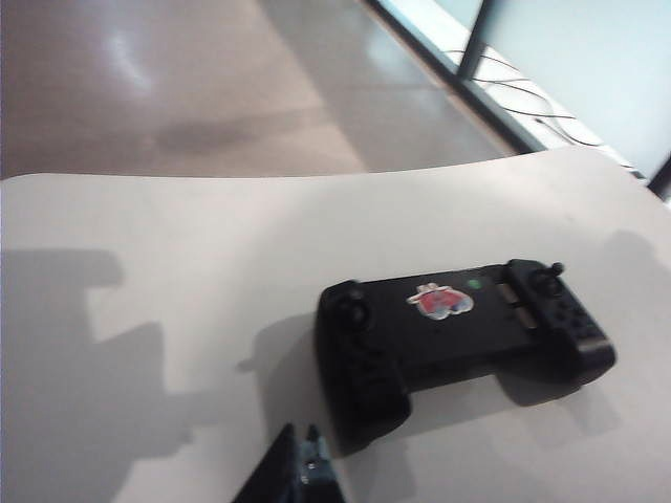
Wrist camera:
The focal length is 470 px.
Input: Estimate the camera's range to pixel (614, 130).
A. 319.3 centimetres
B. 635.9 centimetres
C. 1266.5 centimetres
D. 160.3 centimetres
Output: D.
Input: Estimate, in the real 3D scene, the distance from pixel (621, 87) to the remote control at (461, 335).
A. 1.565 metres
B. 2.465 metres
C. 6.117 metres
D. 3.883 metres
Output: A.
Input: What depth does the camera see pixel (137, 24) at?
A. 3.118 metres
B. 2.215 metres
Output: B.
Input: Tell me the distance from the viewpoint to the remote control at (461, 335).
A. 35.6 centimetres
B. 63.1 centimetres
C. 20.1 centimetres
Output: A.
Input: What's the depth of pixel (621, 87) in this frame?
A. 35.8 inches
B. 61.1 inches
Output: B.
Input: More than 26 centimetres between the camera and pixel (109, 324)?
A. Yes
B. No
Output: A.
